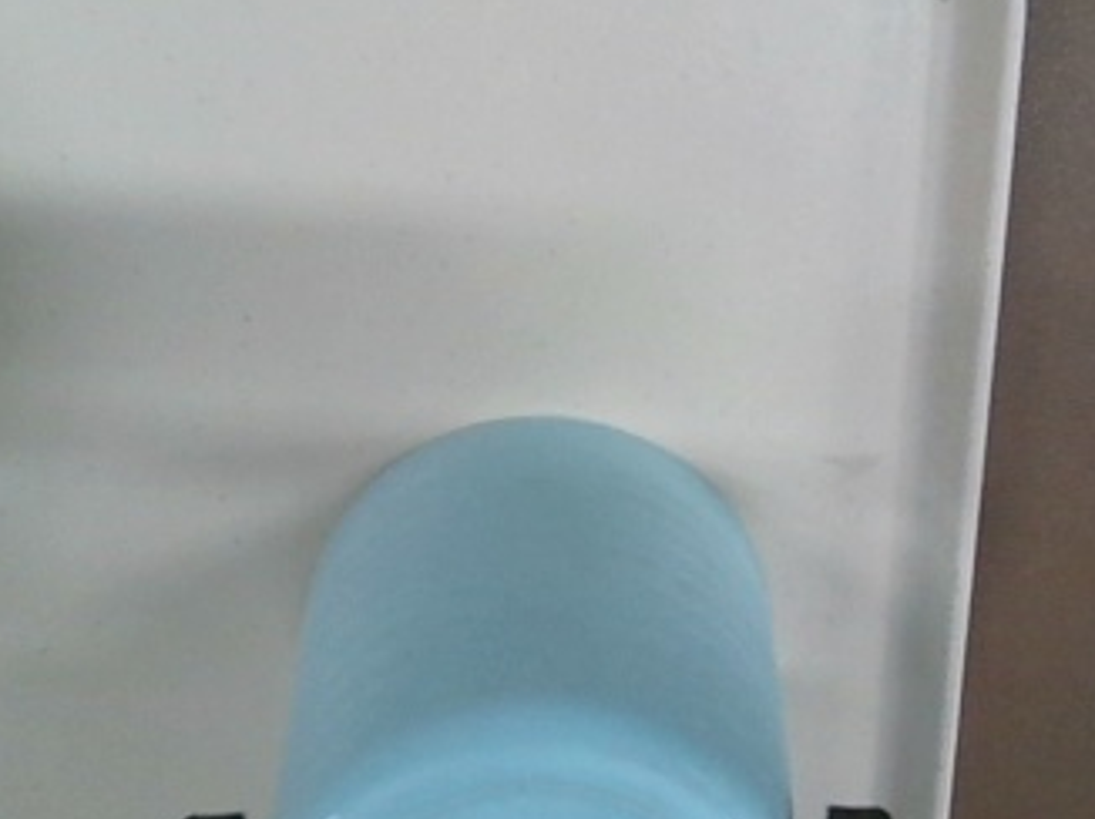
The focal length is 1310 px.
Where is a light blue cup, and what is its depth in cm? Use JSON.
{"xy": [525, 813], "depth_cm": 12.4}
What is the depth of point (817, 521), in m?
0.205
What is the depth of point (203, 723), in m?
0.205
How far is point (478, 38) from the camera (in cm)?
18.8
